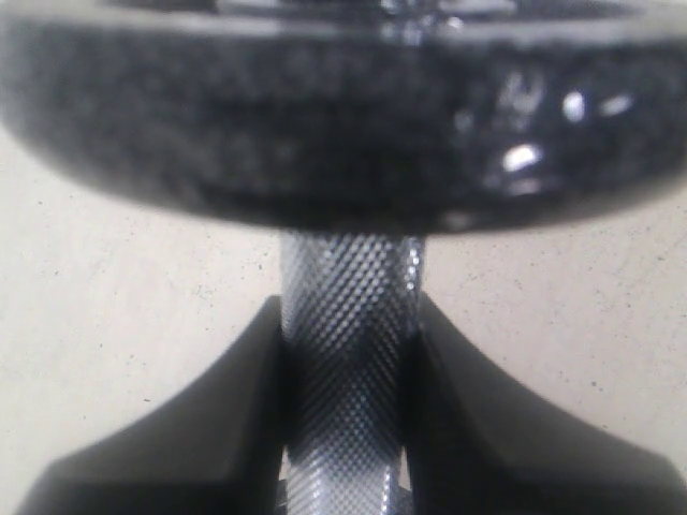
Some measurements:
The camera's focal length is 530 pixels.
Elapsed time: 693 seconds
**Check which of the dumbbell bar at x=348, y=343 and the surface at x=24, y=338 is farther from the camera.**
surface at x=24, y=338

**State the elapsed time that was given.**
693 seconds

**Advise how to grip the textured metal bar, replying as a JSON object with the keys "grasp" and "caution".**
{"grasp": "Close the jaws firmly around the textured metal section from both sides", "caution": "Lift slowly and keep the bar from tipping, as it may be heavy"}

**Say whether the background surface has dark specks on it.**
Yes, the pale background surface has small dark specks on it.

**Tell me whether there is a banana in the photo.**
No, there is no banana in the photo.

